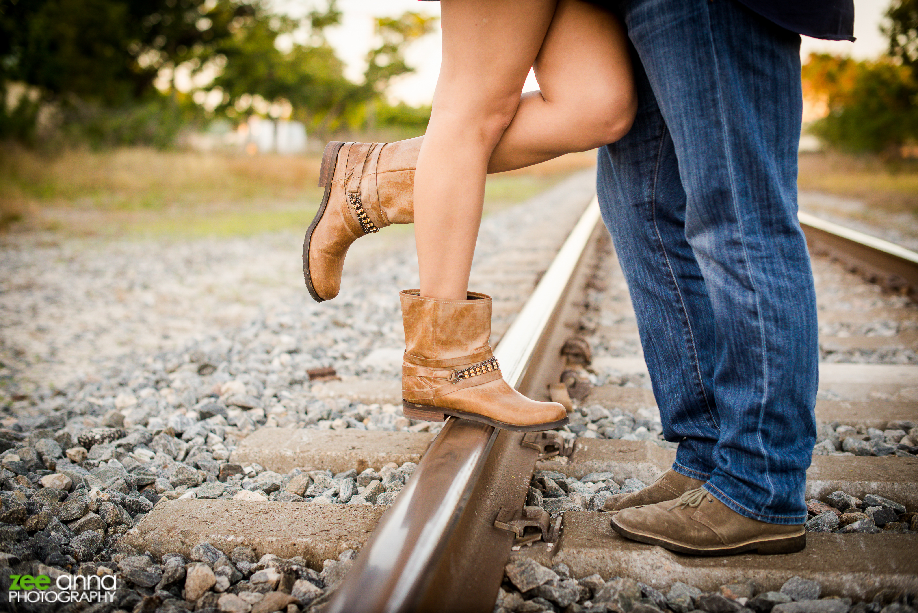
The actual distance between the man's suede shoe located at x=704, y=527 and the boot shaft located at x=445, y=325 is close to 0.499 m.
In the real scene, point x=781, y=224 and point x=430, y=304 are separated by 0.539 m, point to point.
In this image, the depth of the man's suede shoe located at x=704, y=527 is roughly 1.144 m.
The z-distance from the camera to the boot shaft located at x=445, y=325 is 1.276 m.
